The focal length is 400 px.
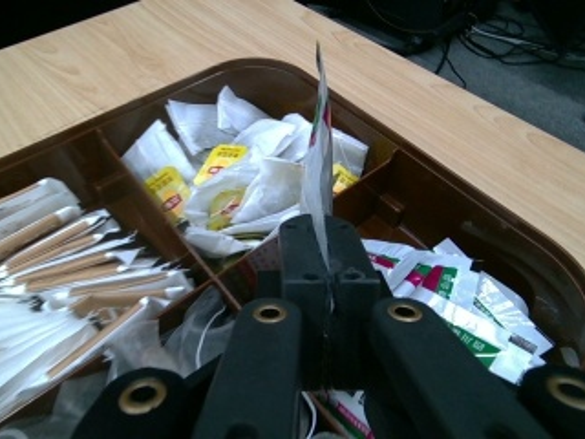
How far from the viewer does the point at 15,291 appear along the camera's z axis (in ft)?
0.588

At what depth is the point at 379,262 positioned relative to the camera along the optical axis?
7.71 inches

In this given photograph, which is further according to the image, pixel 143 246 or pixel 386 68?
pixel 386 68

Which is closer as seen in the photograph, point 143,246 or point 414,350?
point 414,350

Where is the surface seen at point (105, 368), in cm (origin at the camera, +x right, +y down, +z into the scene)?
(-7.5, 6.0, 15.6)

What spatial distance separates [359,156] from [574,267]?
0.122 metres

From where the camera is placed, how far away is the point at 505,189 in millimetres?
287

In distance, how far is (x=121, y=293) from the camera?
0.172 m

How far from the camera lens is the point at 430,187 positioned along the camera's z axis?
219mm

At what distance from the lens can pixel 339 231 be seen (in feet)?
0.342

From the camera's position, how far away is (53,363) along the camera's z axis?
6.05 inches

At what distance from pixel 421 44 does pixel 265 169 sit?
1.564 meters

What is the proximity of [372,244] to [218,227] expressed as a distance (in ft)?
0.270

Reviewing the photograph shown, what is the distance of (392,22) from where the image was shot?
1513 millimetres

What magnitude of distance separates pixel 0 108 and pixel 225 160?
0.239 metres

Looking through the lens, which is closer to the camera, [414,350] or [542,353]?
[414,350]

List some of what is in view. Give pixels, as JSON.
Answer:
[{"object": "thin sachet", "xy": [317, 156]}]

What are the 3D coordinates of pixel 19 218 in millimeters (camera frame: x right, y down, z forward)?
(-143, 0, 202)
